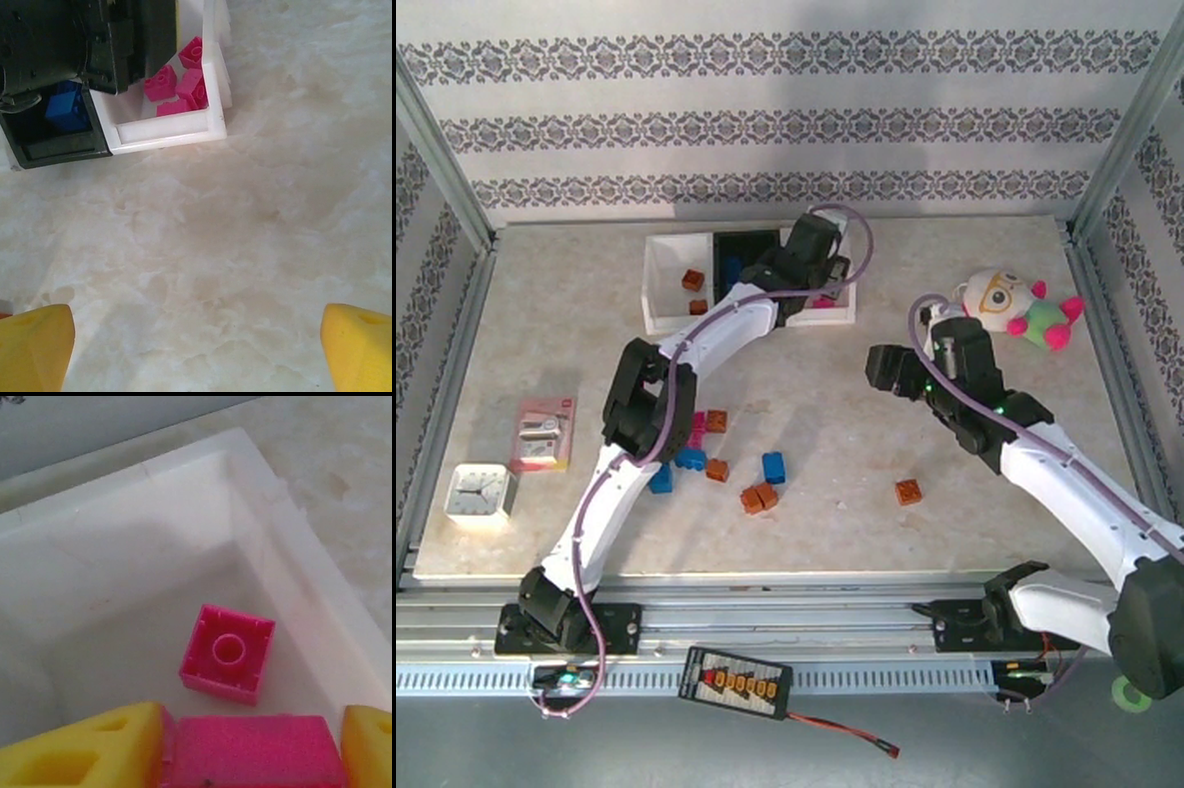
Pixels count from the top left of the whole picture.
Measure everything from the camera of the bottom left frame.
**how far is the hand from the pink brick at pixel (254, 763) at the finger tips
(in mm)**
Looks like 15 mm.

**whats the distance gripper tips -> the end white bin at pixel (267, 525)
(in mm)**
76 mm from the fingertips.

